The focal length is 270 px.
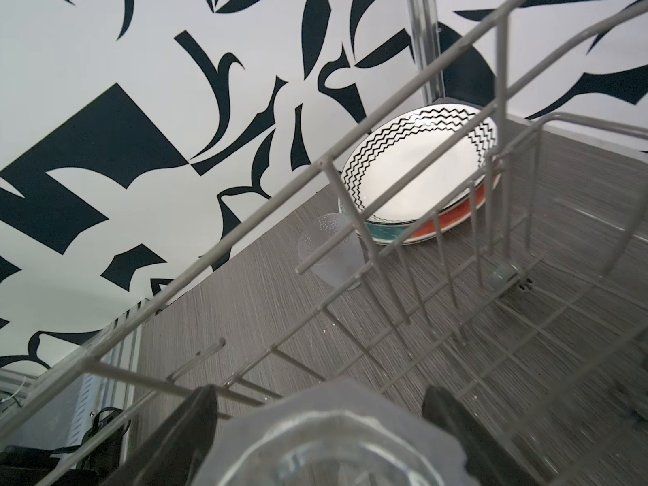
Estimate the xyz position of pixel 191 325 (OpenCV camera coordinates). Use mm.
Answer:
(-228, 132, 470)

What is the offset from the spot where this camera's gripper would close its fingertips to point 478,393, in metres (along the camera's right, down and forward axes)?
(0.135, 0.071, 0.142)

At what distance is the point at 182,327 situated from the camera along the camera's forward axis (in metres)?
0.48

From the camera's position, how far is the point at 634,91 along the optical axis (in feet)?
0.97

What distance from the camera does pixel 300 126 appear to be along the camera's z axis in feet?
1.68

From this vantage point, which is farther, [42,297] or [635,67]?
[42,297]

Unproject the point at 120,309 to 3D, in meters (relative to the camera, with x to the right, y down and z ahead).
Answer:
(-0.426, 0.129, 0.572)

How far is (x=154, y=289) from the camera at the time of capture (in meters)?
0.58

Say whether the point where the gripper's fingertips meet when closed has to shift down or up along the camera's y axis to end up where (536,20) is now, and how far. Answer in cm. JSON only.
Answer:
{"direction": "up", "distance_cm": 30.9}

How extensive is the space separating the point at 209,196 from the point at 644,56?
601mm

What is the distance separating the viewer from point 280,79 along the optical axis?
1.512ft

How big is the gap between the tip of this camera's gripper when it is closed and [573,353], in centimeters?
24.3

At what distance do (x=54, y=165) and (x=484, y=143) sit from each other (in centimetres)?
60.7

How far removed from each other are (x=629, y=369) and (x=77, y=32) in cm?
65.1

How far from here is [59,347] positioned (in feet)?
1.84

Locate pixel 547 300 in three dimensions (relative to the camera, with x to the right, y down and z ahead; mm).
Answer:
(209, 50, 252)

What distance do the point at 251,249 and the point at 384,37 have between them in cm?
43.0

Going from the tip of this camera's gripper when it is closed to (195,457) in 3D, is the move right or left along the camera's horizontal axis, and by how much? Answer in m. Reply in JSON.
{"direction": "left", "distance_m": 0.040}

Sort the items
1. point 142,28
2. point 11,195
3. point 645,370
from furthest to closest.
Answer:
point 11,195, point 142,28, point 645,370

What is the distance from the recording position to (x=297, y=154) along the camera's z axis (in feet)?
1.77

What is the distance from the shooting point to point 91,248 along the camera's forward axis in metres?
0.49

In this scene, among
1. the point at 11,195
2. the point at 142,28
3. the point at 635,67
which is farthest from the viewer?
the point at 11,195

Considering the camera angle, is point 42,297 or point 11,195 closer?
point 11,195

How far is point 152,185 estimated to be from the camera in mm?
473

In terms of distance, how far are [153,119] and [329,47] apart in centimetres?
30.4

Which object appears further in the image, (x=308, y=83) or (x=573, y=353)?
(x=308, y=83)

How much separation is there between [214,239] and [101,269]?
0.21 metres
